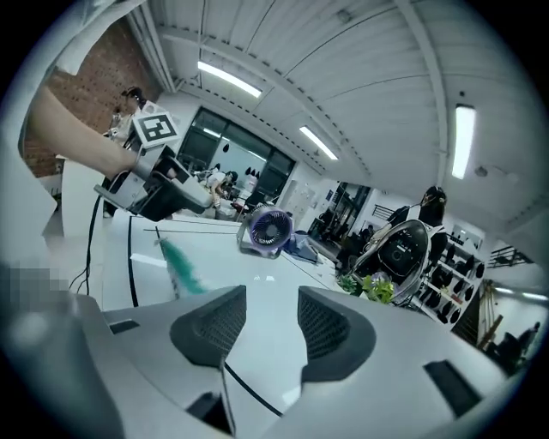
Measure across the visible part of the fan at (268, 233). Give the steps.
True size ≈ 16.3 cm
Edges: (243, 221), (285, 242)
Size in the image = sqrt((285 - 243)^2 + (242 - 221)^2) = 47 px
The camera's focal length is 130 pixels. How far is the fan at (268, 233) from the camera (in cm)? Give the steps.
Distance from the camera = focal length * true size / size in the image = 130 * 16.3 / 47 = 45.1 cm
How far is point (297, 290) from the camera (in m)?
0.36
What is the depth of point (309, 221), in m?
4.80
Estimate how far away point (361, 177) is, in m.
3.32
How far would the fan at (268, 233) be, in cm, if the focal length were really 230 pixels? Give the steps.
Distance from the camera = focal length * true size / size in the image = 230 * 16.3 / 47 = 79.8 cm
